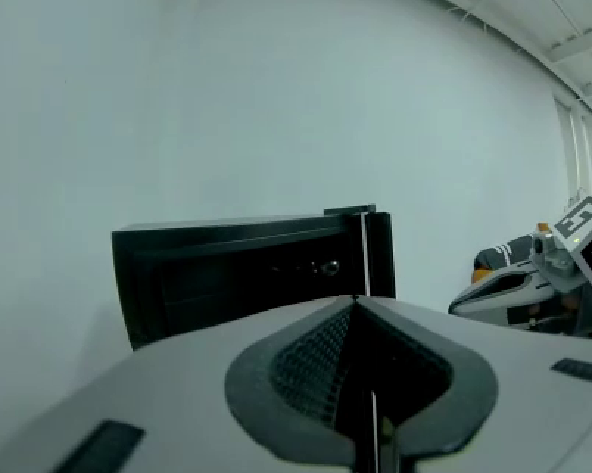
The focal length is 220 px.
<question>does the camera sit more than 18 cm from the point at (385, 251)</question>
<answer>Yes</answer>
<question>How far is the point at (301, 128) from me, looking through this camera? Use a full sentence.</question>
<answer>The point at (301, 128) is at a depth of 97.5 cm.</answer>
<question>Estimate, in the real 3D scene, the distance from the point at (505, 9) to the point at (385, 251). Use a full sentence.</question>
<answer>The point at (505, 9) and the point at (385, 251) sit about 274.5 cm from each other.</answer>
<question>Does the point at (377, 179) lie beyond 70 cm of the camera?</question>
<answer>Yes</answer>
<question>From this vantage point, how far off is the point at (501, 134)? Use a full sentence.</question>
<answer>Seen from the camera, the point at (501, 134) lies at a depth of 112.8 cm.</answer>
